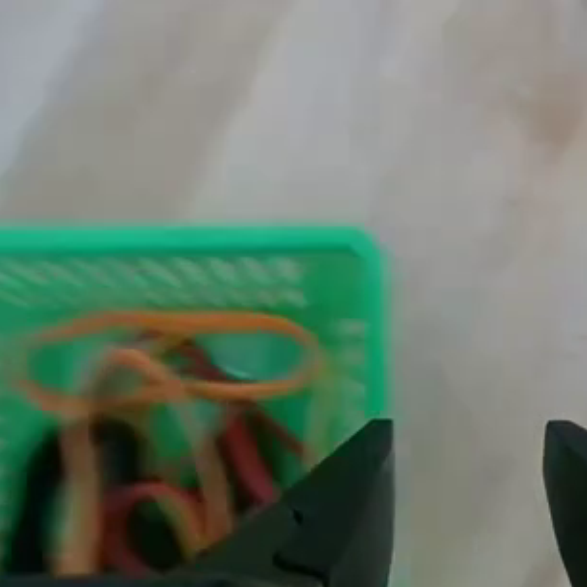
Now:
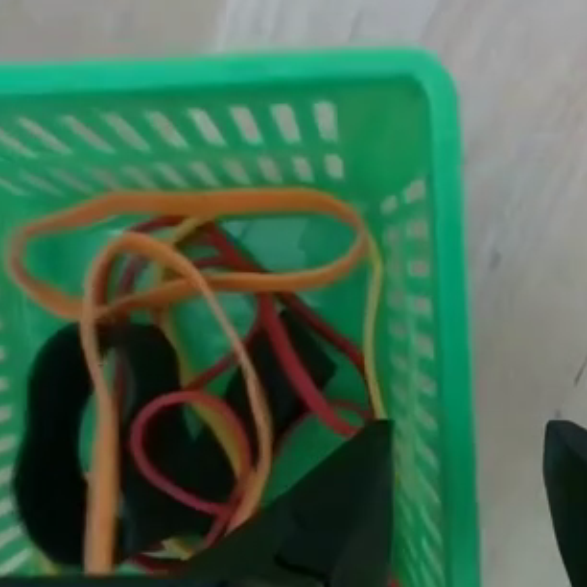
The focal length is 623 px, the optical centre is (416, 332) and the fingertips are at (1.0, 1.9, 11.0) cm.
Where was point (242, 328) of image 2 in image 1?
[208, 430]
